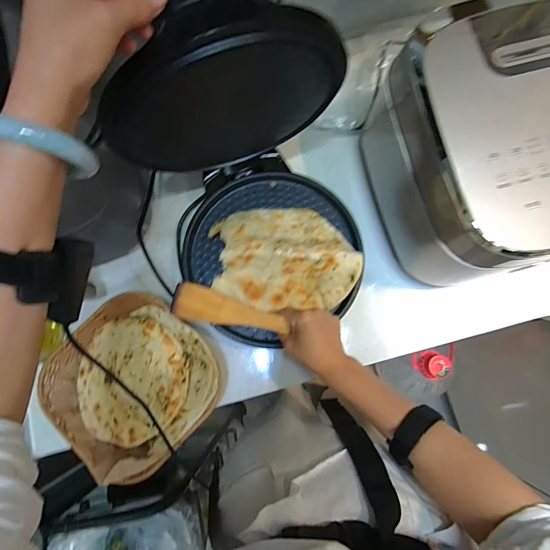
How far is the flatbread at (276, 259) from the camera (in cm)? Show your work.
Edges: (220, 261), (363, 258)
Physical size ≈ 22.3 cm
Apparent size = √((363 − 220)² + (261 − 258)²) = 143 px
Focal length ≈ 340 px
Distance = focal length × physical size / apparent size = 340 × 22.3 / 143 = 53.0 cm
